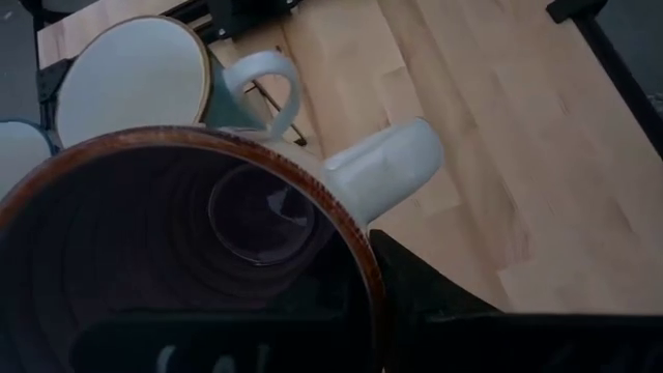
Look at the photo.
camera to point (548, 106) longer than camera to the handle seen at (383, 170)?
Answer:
yes
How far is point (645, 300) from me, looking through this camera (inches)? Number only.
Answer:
12.7
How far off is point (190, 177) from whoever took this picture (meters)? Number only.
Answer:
0.113
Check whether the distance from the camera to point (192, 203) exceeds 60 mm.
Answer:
yes
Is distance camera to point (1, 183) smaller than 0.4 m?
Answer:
yes
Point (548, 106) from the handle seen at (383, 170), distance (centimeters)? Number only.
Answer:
38.9
